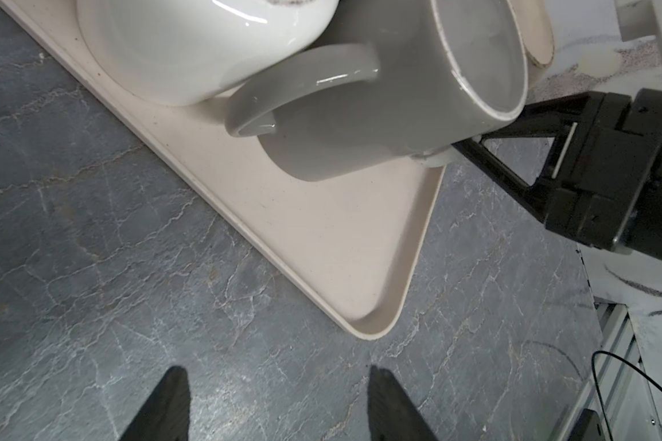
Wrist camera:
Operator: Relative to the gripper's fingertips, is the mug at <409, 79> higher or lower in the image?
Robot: higher
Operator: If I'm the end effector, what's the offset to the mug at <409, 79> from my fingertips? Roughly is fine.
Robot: right: 46 mm, up: 52 mm and forward: 72 mm
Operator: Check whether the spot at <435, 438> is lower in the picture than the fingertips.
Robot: yes
